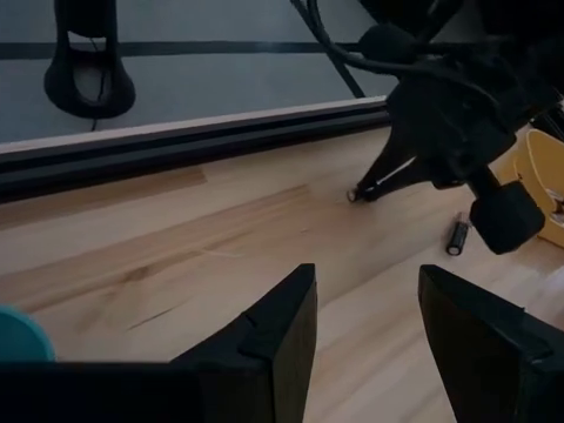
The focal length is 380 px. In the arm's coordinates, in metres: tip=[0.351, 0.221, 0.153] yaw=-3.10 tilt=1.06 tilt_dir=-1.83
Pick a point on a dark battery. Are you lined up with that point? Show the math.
Dark battery: pixel (457, 235)
Where the gripper would land if lowered straight down: (230, 387)
Gap right in the image ~ 0.181 m
Gap up in the image ~ 0.142 m
Image right, in the arm's axes = (cos(yaw), sin(yaw)) = (cos(-3.10), sin(-3.10)) = (-0.999, -0.042)
Image up, in the arm's axes = (-sin(yaw), cos(yaw)) = (0.042, -0.999)
Move = gap right * image right + gap up * image up = 0.181 * (-0.999, -0.042) + 0.142 * (0.042, -0.999) = (-0.175, -0.149) m
New position = tip + move = (0.351, 0.221) + (-0.175, -0.149) = (0.176, 0.072) m
Distance to move = sqrt((-0.175)**2 + (-0.149)**2) = 0.230 m
Lined up (within 0.02 m)? 0.230 >= 0.02, so no
